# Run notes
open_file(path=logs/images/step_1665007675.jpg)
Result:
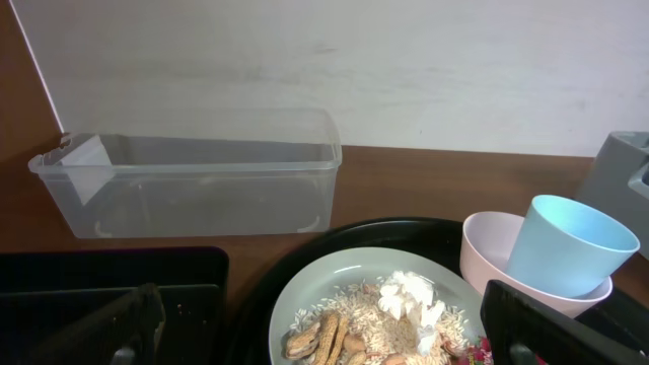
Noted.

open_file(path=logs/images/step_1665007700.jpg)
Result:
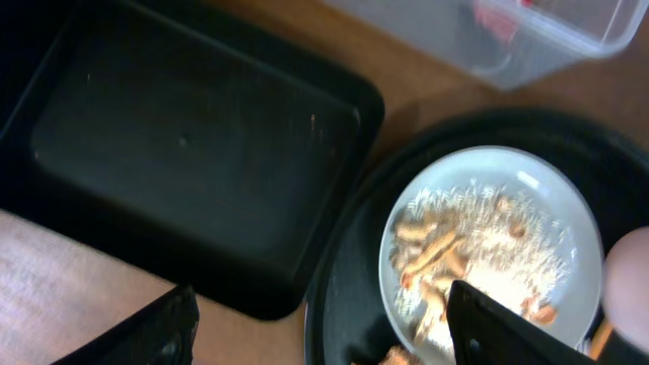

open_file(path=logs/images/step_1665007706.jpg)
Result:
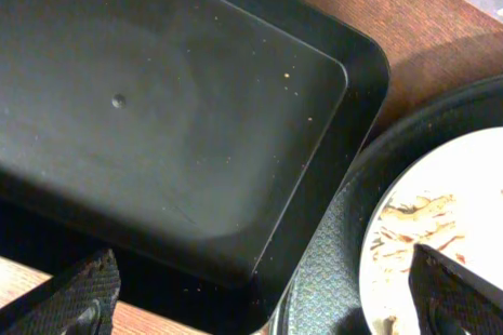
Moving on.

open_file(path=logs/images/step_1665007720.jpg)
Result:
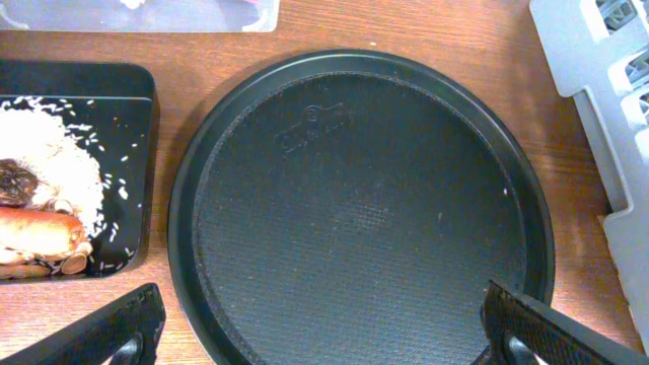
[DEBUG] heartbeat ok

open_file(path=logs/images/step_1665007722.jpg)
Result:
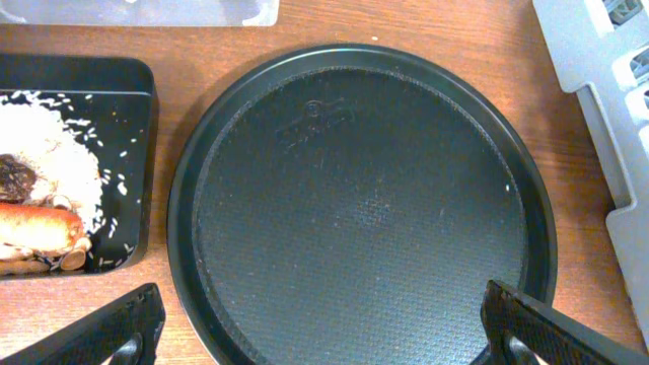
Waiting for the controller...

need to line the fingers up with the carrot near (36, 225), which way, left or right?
left
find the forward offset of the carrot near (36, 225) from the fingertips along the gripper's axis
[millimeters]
139mm
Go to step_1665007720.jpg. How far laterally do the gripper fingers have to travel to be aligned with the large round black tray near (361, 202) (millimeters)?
right by 36mm
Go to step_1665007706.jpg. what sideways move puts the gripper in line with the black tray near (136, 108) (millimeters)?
left by 79mm
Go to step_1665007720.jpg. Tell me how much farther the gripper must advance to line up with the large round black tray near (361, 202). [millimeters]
212mm
